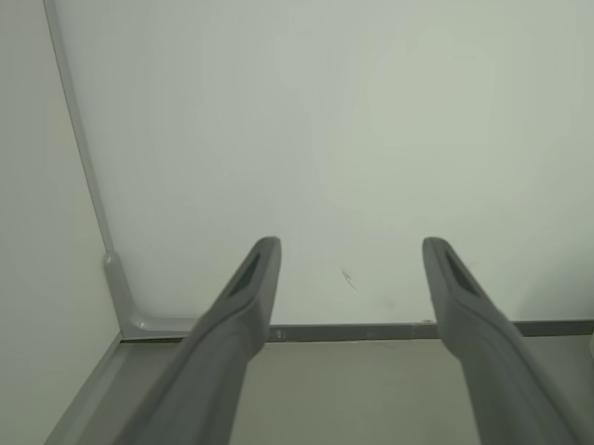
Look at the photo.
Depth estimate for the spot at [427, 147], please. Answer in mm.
668 millimetres
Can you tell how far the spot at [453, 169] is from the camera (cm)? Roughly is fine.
68 centimetres
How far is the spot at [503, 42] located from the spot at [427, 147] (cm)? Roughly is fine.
23 centimetres
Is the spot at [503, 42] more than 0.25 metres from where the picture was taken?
yes
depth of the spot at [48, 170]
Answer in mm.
668 millimetres
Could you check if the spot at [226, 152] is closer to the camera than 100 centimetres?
yes
